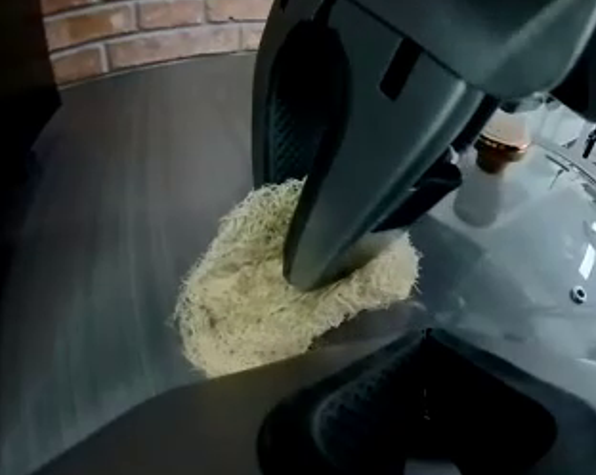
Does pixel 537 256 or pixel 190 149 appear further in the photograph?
pixel 190 149

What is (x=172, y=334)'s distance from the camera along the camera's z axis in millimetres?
150

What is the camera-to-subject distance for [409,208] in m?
0.09

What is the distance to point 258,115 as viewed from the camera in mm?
128

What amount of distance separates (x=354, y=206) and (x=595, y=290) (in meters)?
0.17

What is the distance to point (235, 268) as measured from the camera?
0.430ft

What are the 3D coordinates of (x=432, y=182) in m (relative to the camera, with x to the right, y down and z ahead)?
(0.043, -0.018, 0.085)

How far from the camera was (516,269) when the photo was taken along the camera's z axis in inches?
5.58

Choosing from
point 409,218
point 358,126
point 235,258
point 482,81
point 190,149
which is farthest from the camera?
point 190,149

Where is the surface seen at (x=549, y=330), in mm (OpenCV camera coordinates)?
(124, 57, 112)

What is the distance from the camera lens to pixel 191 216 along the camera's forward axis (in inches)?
8.18

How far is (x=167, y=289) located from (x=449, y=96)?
6.59 inches

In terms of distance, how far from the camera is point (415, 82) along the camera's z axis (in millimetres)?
57

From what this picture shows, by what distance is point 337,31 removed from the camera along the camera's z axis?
7.5 centimetres

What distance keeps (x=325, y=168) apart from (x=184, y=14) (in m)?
0.56

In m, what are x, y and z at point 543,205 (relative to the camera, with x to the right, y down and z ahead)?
(0.195, -0.021, 0.175)

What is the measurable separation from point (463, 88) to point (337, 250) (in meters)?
0.07

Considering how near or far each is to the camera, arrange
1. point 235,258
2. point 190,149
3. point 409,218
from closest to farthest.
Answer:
point 409,218 → point 235,258 → point 190,149

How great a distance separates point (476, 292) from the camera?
138 millimetres

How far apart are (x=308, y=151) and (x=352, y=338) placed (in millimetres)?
89

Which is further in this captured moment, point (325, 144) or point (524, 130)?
point (524, 130)

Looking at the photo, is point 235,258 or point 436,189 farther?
point 235,258

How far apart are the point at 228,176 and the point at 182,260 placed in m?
0.08
